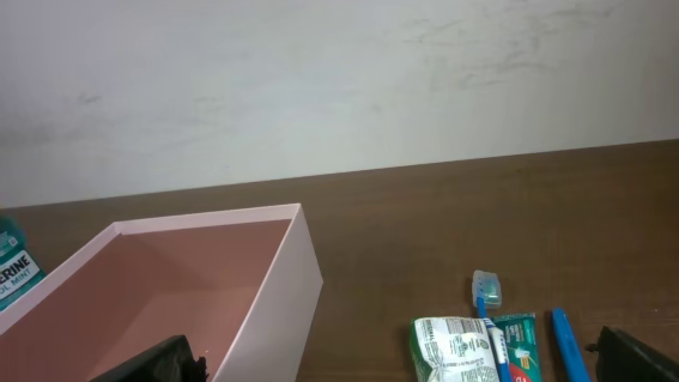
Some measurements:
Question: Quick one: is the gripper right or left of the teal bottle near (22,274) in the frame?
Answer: right

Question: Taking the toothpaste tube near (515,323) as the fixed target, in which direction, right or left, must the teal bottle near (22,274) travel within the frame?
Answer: right

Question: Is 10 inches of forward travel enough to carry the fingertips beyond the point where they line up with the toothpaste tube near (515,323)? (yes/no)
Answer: yes

